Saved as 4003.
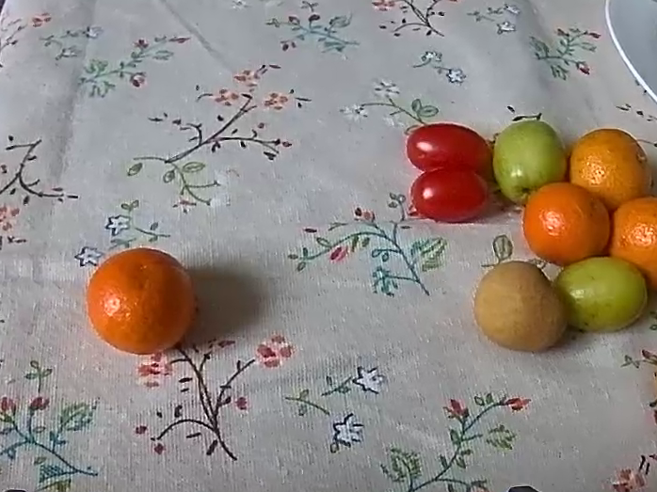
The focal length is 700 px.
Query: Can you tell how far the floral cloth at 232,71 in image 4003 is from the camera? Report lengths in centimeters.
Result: Approximately 28.6 centimetres.
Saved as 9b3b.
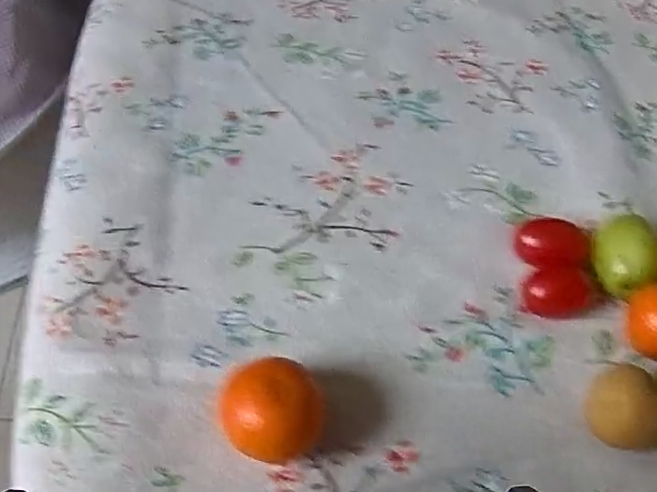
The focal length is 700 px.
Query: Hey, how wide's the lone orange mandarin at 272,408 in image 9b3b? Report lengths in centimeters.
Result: Maybe 3.3 centimetres.
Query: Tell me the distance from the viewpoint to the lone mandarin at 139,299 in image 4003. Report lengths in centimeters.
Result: 19.5 centimetres or so.
